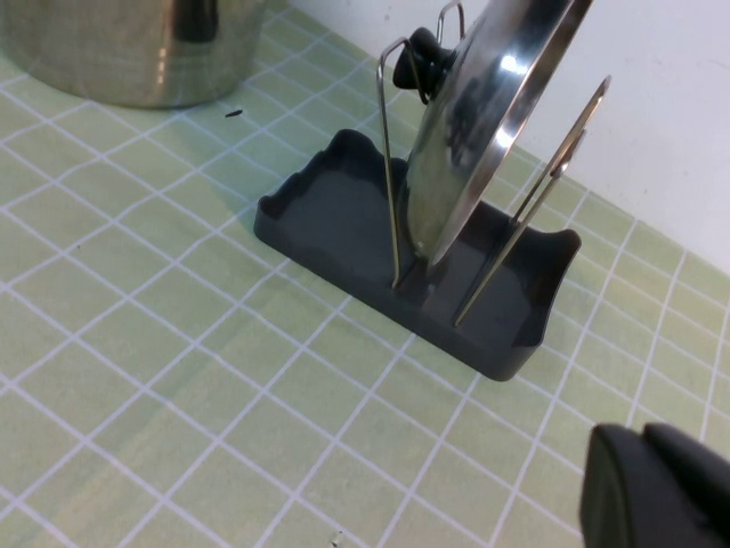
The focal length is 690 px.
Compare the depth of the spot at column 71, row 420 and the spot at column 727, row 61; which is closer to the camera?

the spot at column 71, row 420

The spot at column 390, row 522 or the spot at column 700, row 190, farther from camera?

the spot at column 700, row 190

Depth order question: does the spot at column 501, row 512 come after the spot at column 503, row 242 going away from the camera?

no

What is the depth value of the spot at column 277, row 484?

13.9 inches

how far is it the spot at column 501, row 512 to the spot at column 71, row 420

9.1 inches

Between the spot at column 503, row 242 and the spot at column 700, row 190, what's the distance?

7.6 inches

